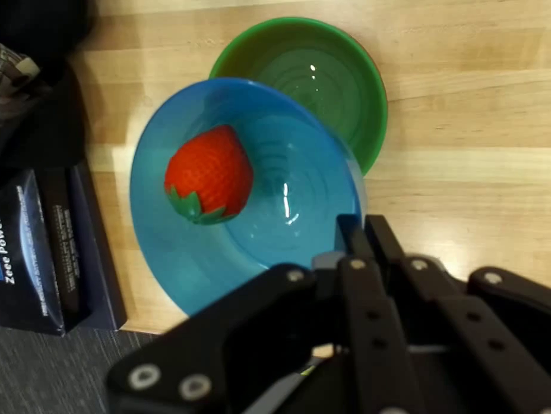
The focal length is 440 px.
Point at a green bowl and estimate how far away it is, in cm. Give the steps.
Position in the image: (322, 87)
Edges: (242, 32), (387, 124)
Apparent size = √((387 - 242)² + (124 - 32)²) = 172 px
Actual size ≈ 11.8 cm
Depth = focal length × actual size / apparent size = 440 × 11.8 / 172 = 30.2 cm
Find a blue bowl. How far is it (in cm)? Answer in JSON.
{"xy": [286, 158], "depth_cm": 22.1}
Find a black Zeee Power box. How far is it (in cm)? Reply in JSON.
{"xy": [7, 253], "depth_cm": 39.2}
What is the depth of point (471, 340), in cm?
8.8
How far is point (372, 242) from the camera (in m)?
0.149
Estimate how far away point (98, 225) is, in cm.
42.2
